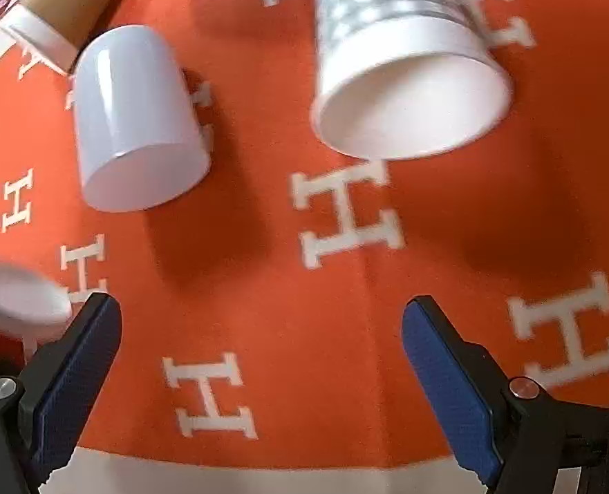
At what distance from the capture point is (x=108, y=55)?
0.627 feet

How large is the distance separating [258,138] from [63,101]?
188 mm

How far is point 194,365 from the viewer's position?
8.49 inches

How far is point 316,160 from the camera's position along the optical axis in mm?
201

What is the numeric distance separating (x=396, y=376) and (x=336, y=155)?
0.105m

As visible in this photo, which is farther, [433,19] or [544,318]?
[544,318]

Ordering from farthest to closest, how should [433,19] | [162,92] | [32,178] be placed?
1. [32,178]
2. [162,92]
3. [433,19]

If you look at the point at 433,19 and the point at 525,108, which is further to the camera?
the point at 525,108

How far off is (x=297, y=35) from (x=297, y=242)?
0.113 m

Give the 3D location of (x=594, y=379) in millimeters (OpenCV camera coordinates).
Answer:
(125, 61, 146)

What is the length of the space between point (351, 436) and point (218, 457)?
0.075 metres

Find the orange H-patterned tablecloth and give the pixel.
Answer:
[588,10]

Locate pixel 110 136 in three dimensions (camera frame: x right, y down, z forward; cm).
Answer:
(-8.9, -5.0, 17.7)

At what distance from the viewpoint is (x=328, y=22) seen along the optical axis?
14.2 centimetres

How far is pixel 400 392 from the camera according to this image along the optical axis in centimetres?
17.7

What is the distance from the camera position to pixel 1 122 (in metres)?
0.320

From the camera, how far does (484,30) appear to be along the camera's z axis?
0.174 meters

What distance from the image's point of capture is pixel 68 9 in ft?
0.770
